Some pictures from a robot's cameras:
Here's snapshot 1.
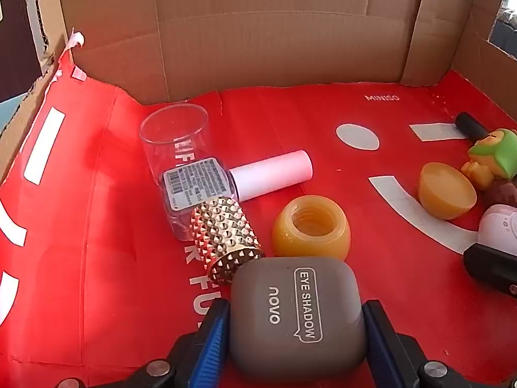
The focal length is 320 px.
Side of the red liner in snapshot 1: left.
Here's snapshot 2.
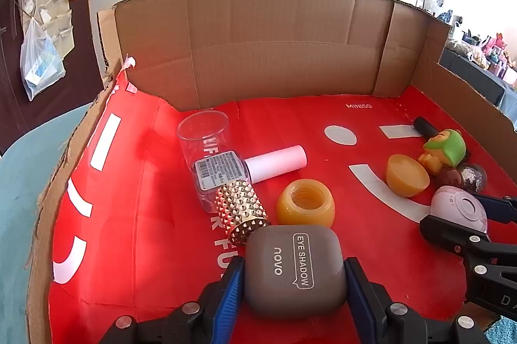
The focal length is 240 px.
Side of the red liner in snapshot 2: left.
